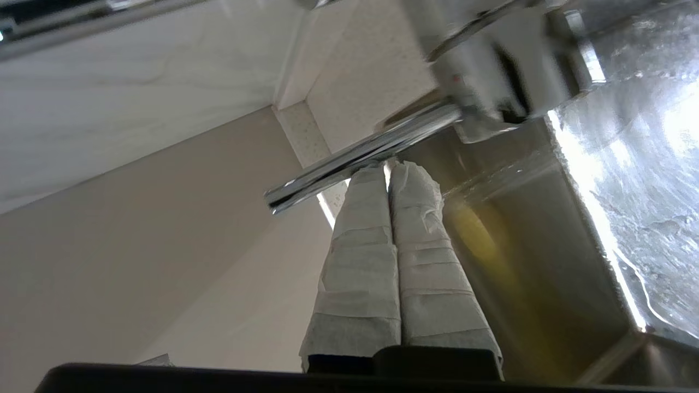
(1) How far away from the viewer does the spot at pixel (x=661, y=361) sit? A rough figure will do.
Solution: Roughly 41 cm.
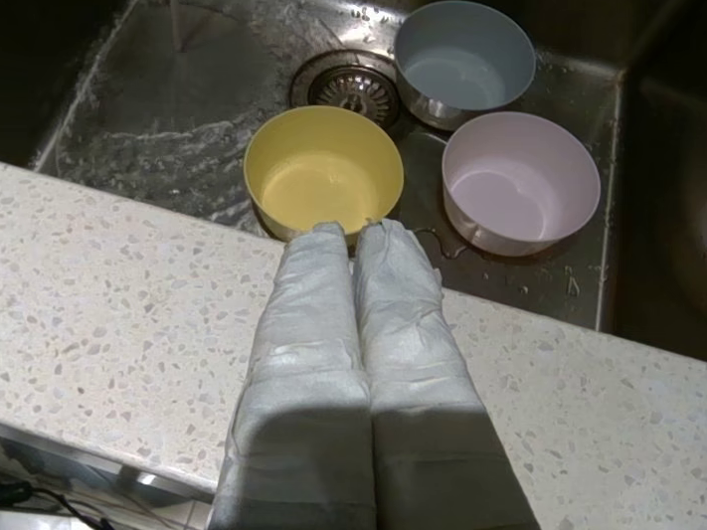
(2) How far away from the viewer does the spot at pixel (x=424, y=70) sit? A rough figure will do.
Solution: Roughly 59 cm.
